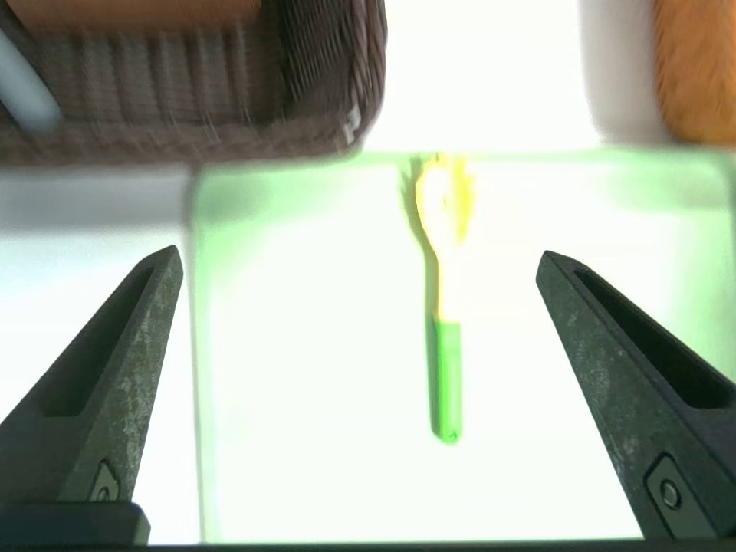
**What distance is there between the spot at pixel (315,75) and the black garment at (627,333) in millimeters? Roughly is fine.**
not in view

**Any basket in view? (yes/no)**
yes

